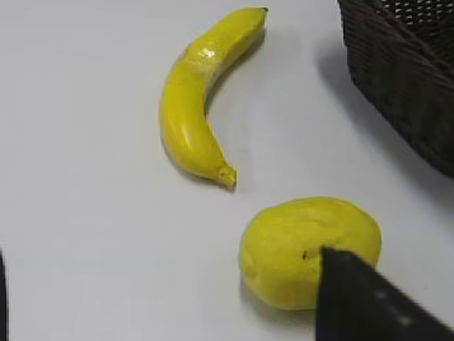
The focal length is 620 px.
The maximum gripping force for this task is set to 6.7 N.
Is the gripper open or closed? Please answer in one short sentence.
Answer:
The gripper appears to be open.
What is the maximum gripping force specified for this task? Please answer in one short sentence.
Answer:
The maximum gripping force is 6.7 N.
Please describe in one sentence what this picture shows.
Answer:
The picture shows a banana and a rounded yellow object on a pale surface, with part of a dark woven container at the upper right and dark gripper parts at the edges.
How far should you strafe to line up with the banana at (201, 93)?
Answer:
Right: 3.4 cm.
How far is it, along the gripper's heading, from the fingertips to the banana at (201, 93)?
Answer:
About 35.4 cm.
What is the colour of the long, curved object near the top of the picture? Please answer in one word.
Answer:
Yellow
